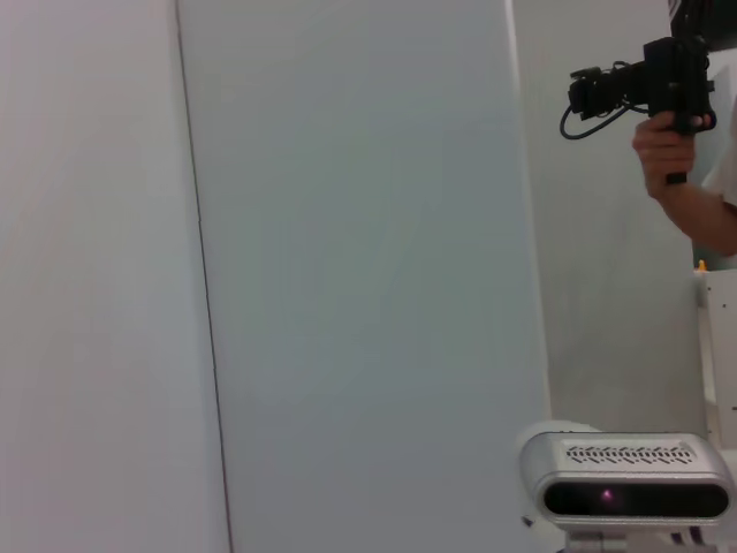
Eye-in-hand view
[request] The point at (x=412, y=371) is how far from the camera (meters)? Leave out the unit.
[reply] 0.778
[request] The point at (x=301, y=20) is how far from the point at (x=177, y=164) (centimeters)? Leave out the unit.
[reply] 21.6
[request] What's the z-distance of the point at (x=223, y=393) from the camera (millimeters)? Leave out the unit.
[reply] 831
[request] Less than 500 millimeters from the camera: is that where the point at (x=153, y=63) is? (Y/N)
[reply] N
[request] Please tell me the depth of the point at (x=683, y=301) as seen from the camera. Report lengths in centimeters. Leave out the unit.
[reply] 168.3
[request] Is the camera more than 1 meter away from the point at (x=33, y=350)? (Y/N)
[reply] N
